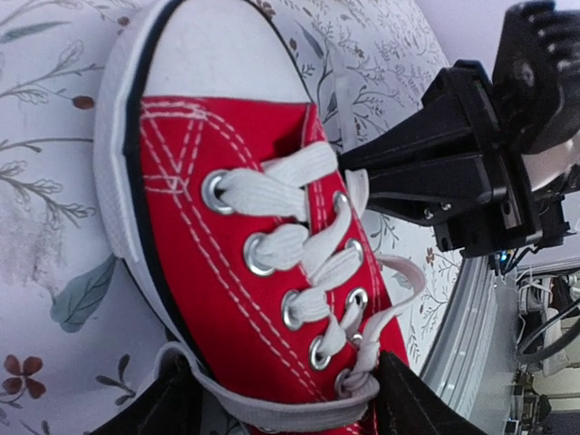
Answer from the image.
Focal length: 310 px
Of the spot at pixel (59,143) and the spot at pixel (303,65), which is a longer way from the camera? spot at pixel (303,65)
I want to know how far the spot at pixel (513,317) is from the spot at pixel (486,340). Report lengths in centimeters. Digits only. 31.5
depth of the spot at pixel (314,233)
Report lengths in centimeters. Digits only. 8.7
Work out how far the spot at pixel (68,246) is from the camera's viewpoint. Report lengths in centimeters. Digits only. 7.8
How much further from the camera does the spot at pixel (513,317) appear to be than the spot at pixel (362,128) (centimeters)? Digits only. 34.0
How far does the spot at pixel (486,340) lie from the point of view of this shot (centimeters)? Digits only. 34.5
